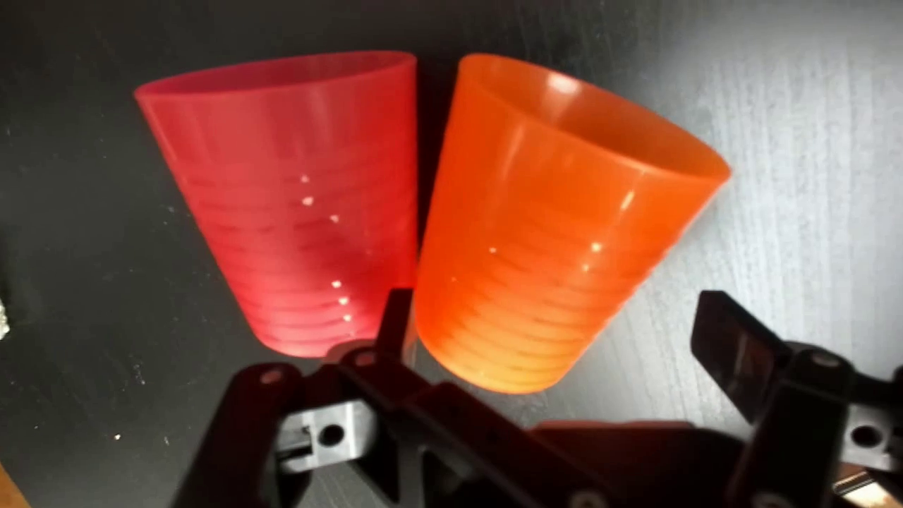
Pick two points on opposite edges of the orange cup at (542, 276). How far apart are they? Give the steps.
Real span ≈ 9.4 cm
Edge pixels: (504, 391), (604, 91)
Apparent span = √((604 - 504)² + (391 - 91)²) = 316 px
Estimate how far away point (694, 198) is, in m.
0.119
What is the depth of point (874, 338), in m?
0.192
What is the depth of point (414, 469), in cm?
9.8
